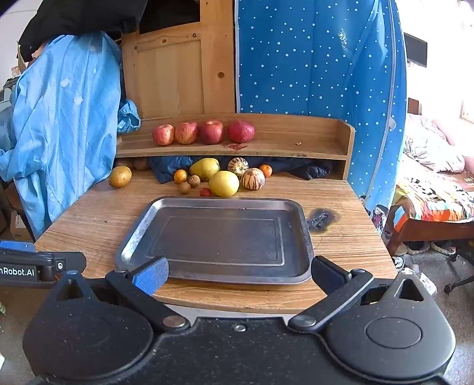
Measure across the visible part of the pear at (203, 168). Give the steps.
True span: about 5.7 cm
Endpoints: (197, 175), (215, 159)
Span in pixels = sqrt((215 - 197)^2 + (175 - 159)^2) = 24 px
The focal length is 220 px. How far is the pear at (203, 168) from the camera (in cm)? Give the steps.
Distance from the camera = focal length * true span / span in pixels = 220 * 5.7 / 24 = 52.2 cm
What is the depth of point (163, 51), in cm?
49.1
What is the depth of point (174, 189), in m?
0.501
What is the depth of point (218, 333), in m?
0.052
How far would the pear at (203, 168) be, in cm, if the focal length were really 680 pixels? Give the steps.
Distance from the camera = focal length * true span / span in pixels = 680 * 5.7 / 24 = 161.5 cm
